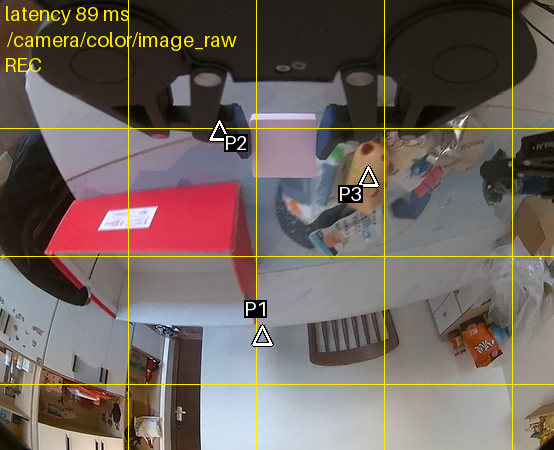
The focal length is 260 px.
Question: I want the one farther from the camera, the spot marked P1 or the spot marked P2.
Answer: spot marked P1

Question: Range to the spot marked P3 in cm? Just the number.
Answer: 24.9

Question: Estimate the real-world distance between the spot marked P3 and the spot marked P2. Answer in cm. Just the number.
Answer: 18.8

